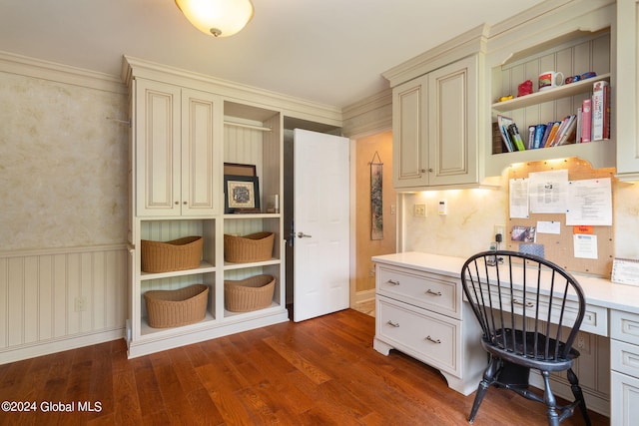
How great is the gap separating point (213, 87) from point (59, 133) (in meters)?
1.34

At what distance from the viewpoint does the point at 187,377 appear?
2.17m

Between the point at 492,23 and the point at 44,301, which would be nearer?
the point at 492,23

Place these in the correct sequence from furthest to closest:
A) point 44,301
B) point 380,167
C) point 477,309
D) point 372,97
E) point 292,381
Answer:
point 380,167, point 372,97, point 44,301, point 292,381, point 477,309

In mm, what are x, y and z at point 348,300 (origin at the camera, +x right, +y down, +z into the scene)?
(351, 1047, 3641)

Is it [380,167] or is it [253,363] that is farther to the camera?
[380,167]

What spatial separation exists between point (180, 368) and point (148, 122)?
1968 millimetres

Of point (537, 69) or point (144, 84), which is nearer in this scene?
point (537, 69)

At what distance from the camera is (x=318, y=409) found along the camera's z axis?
6.00 ft

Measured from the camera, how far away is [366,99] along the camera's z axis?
3.30 metres

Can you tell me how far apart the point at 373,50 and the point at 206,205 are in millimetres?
1914

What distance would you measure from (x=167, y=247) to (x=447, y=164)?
2368mm

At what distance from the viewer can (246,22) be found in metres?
1.61

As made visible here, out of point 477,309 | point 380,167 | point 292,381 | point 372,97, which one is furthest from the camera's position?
point 380,167

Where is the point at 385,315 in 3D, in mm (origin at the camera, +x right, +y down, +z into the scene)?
(538, 833, 2475)

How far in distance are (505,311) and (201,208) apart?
8.24 feet

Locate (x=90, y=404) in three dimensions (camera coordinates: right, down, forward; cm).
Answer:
(-141, 118, 188)

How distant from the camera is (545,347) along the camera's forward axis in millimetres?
1473

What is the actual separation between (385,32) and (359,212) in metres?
2.26

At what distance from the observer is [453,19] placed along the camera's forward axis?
6.38 feet

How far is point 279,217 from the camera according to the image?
3.27 m

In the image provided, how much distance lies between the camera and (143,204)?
2502mm

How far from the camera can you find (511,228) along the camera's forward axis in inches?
85.1
